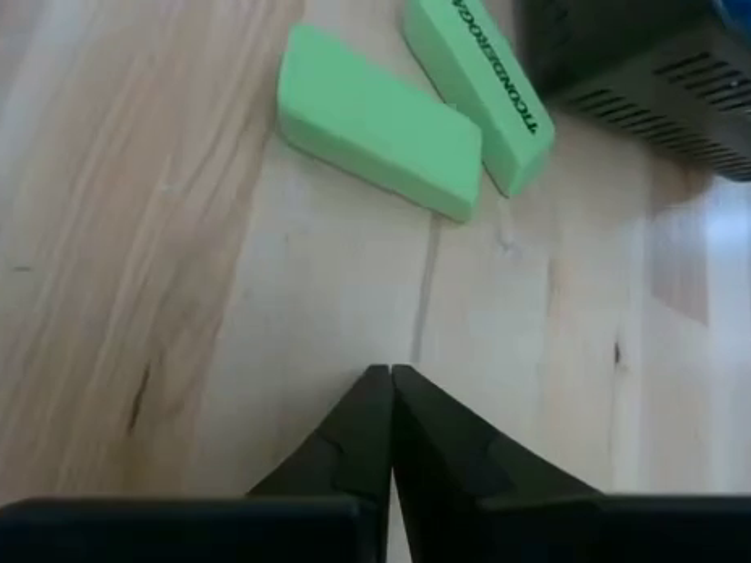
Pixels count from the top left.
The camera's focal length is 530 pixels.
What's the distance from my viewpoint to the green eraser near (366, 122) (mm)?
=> The camera is 119 mm from the green eraser near (366, 122).
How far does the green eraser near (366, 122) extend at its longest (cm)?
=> Around 5.4 cm, longest side.
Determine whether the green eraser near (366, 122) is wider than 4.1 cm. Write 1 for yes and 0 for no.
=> 0
